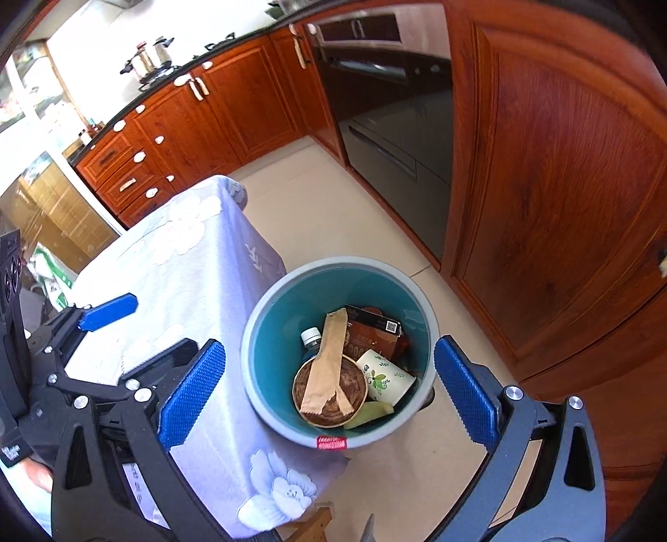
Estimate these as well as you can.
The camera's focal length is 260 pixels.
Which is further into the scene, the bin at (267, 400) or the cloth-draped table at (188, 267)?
the cloth-draped table
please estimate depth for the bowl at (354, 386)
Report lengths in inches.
roughly 11.3 in
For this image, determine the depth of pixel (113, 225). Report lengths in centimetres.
roughly 108.3 cm
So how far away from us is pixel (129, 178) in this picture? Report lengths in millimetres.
roughly 1013 mm
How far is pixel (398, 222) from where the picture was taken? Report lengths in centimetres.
roughly 77.6 cm
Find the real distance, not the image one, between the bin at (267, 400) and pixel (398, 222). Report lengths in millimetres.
roughly 659 mm
